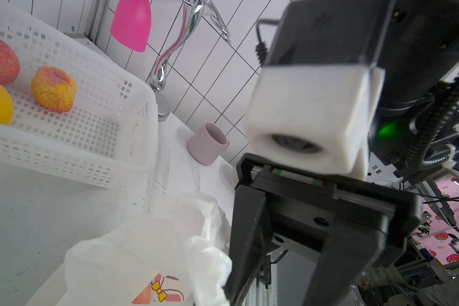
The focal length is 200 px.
<question>How far do you reckon the mug @ (208, 143) is from the white basket @ (94, 144)? (in cm)</question>
<answer>28.7</answer>
<question>Tell me if the mug @ (208, 143) would slide into a 6.9 cm opening without touching the sides. (yes/no)</question>
<answer>no</answer>
<question>The white basket @ (94, 144) and the mug @ (208, 143): which is further from the camera?</question>
<answer>mug</answer>
